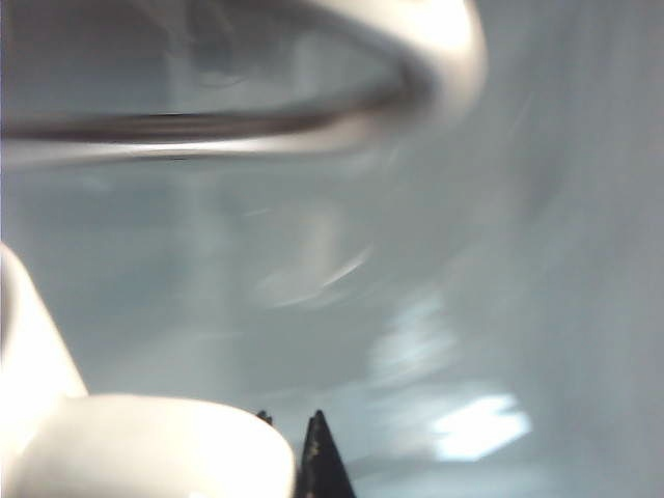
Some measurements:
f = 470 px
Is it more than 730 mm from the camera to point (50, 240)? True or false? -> false
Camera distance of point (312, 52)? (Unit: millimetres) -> about 309 mm
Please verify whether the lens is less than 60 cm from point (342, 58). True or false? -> true
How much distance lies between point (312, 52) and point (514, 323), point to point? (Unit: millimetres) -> about 243 mm
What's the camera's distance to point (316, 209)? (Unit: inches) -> about 12.6 in
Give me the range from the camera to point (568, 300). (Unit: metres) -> about 0.356 m
